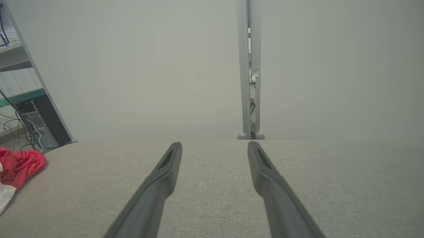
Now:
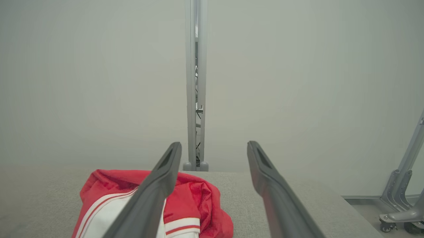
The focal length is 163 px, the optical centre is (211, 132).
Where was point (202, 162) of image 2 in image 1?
[258, 133]
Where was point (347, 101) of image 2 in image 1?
out of view
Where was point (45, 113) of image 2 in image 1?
[111, 96]
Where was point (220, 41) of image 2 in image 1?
out of view
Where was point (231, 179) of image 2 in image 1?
[304, 146]
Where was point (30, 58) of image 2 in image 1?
[91, 46]
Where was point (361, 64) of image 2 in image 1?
out of view
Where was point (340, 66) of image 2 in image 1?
out of view
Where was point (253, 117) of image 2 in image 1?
[321, 76]
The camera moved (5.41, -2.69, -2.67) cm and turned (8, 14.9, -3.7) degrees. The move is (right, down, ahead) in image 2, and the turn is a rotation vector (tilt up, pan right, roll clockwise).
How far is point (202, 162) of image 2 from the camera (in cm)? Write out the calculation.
In image 1: (258, 133)
Lens distortion: small
With the camera's turn undone = (258, 133) rotated by (-8, -14.9, 3.7) degrees = (214, 157)
Parallax in x = 214 - 202 = 12 px
Pixels from centre = 214 - 211 = 3 px
Depth = (focal length * move right - pixels from centre * move ahead) / parallax = (163 * 5.41 - 3 * (-2.67)) / 12 = (881.83 - (-8.01)) / 12 = 889.84 / 12 = 74.2 cm
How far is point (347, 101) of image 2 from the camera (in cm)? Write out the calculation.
In image 1: out of view, so can't triangulate
Estimated depth: about 64.0 cm
